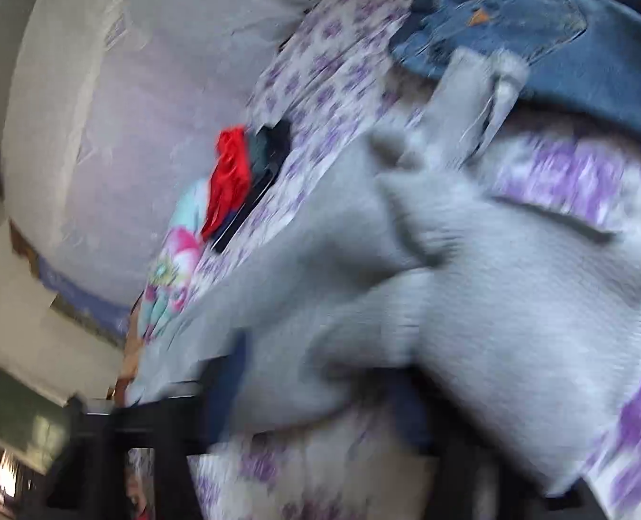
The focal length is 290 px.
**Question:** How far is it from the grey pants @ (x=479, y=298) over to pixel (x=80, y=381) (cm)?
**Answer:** Around 219.8 centimeters.

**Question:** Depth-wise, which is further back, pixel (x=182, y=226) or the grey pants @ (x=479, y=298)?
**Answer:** Pixel (x=182, y=226) is deeper.

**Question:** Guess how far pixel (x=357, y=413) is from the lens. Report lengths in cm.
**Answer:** About 13.5 centimeters from the camera.

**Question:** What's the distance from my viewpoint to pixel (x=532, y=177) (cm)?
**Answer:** It's roughly 10.3 centimeters from the lens.

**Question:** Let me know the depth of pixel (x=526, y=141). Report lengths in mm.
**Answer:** Pixel (x=526, y=141) sits about 111 millimeters away.

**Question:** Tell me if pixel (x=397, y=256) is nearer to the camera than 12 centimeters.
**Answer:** yes

